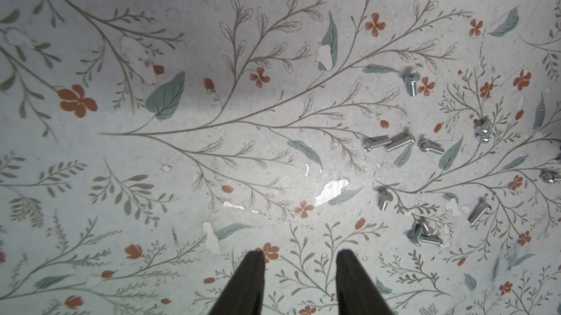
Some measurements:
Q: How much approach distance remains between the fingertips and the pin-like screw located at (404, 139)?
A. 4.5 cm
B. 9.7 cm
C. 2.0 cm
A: B
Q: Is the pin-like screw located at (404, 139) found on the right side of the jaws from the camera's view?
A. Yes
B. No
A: A
